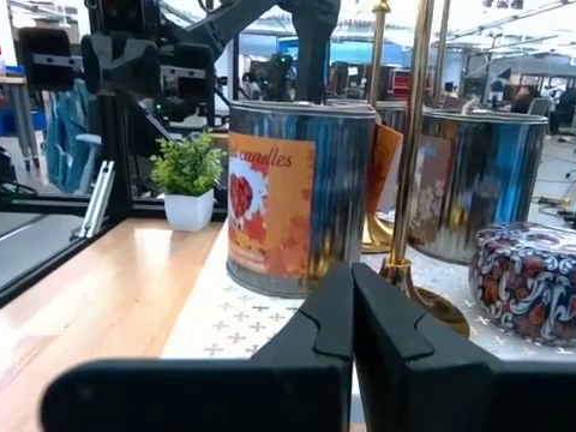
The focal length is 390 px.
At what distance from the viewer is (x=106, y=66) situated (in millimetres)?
402

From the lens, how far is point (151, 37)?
450mm

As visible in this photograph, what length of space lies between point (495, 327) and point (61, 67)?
47.3 cm

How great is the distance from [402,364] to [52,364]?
1.322 ft

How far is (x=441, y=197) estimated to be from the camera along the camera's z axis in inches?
9.20

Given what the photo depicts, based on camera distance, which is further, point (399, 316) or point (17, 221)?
point (17, 221)

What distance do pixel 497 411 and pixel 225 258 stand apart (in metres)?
0.208

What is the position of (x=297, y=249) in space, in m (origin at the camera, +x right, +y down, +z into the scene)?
(0.005, 0.015, 0.184)

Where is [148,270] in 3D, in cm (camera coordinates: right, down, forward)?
(-19.2, 7.5, 55.4)

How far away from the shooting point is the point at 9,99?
13.728 ft

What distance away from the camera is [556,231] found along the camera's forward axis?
0.171 meters

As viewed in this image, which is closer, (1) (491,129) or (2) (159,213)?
(1) (491,129)

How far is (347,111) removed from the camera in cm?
17.3

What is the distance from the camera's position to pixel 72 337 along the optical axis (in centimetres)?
40.9

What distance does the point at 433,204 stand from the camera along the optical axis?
23.8 centimetres

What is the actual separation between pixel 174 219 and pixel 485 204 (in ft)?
1.837

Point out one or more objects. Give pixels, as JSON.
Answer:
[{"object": "gold stem", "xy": [411, 157]}]

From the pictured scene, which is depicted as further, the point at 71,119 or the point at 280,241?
the point at 71,119
